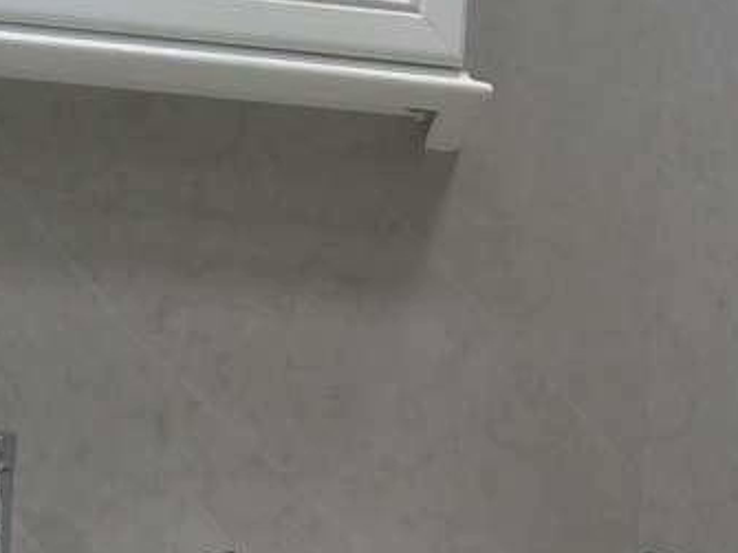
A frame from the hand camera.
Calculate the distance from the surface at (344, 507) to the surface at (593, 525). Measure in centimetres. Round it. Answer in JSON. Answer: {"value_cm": 20}
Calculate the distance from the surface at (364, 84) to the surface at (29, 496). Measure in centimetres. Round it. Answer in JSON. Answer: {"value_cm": 39}
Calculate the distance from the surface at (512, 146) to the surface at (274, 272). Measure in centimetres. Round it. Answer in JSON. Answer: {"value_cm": 22}
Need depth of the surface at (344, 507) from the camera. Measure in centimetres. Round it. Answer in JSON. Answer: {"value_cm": 65}
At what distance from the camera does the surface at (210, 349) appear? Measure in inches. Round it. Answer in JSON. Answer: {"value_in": 26}
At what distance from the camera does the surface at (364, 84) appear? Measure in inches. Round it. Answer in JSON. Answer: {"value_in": 23}
